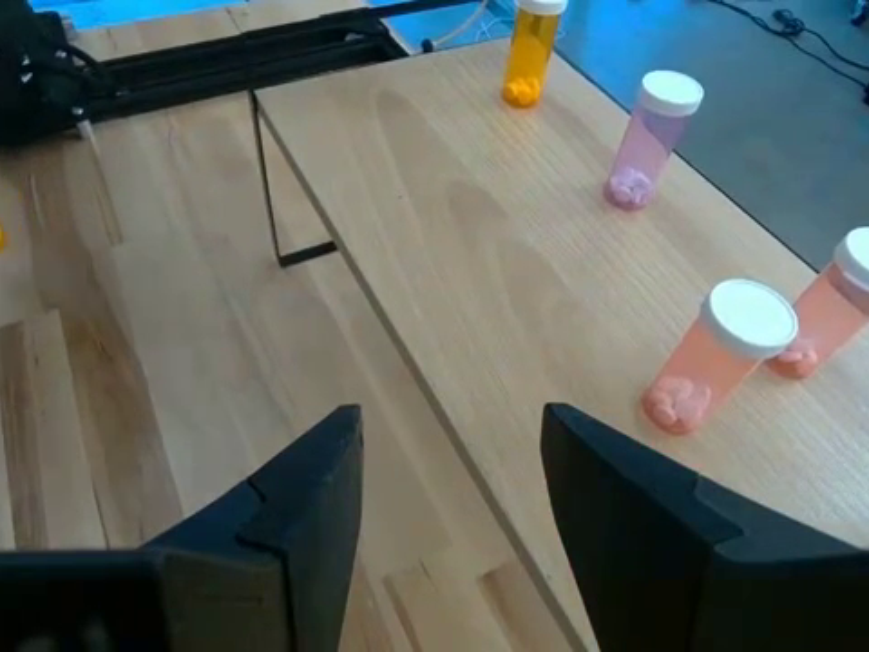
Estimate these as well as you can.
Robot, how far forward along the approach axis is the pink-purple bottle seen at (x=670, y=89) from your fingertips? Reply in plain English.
175 mm or so.
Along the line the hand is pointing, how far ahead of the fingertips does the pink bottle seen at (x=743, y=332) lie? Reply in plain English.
Roughly 65 mm ahead of the tips.
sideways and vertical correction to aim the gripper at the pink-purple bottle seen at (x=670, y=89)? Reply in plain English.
The offset is 103 mm to the right and 63 mm up.
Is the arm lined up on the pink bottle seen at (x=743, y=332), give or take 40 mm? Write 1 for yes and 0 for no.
0
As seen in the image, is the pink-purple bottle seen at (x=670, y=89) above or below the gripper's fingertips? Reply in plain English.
The pink-purple bottle seen at (x=670, y=89) appears above the gripper's fingertips in the image.
